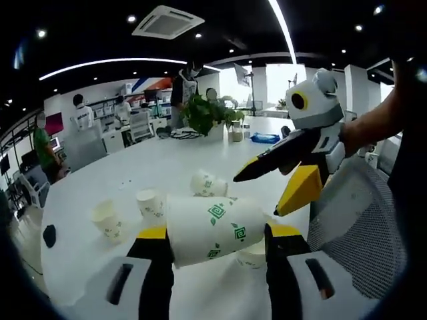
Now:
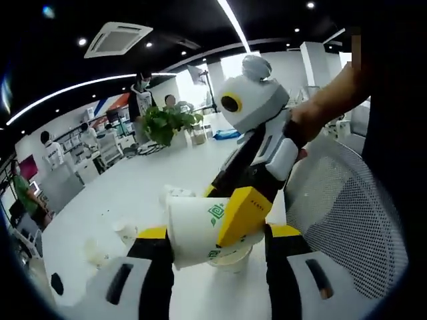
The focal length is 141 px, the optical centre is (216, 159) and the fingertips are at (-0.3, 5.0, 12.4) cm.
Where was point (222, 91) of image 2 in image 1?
[294, 89]
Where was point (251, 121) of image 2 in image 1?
[310, 122]
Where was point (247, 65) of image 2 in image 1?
[320, 76]
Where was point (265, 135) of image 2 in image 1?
[322, 136]
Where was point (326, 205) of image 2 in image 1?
[349, 221]
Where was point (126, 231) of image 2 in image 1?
[151, 202]
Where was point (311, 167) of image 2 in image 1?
[341, 183]
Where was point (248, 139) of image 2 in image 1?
[297, 135]
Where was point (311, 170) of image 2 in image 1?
[341, 187]
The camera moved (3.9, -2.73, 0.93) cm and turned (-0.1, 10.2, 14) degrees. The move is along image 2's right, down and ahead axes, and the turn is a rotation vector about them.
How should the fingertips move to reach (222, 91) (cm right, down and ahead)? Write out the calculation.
Match in image 1: (294, 89)
Lens distortion: too large to triangulate
Estimated depth ≈ 14.9 cm
Right of the camera ≈ 0.6 cm
Down from the camera ≈ -7.8 cm
From the fingertips = (right, down, depth) - fingertips = (0.6, -7.8, 14.9) - (-0.3, 5.0, 12.4) = (0.9, -12.8, 2.5) cm
Would closing now pinch that exact spot? no
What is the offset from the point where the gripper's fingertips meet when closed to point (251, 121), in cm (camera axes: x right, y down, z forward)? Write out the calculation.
Match in image 1: (310, 122)
Lens distortion: too large to triangulate
Estimated depth ≈ 15.6 cm
Right of the camera ≈ 4.1 cm
Down from the camera ≈ -4.4 cm
From the fingertips = (right, down, depth) - fingertips = (4.1, -4.4, 15.6) - (-0.3, 5.0, 12.4) = (4.4, -9.4, 3.2) cm
Would closing now pinch that exact spot? no
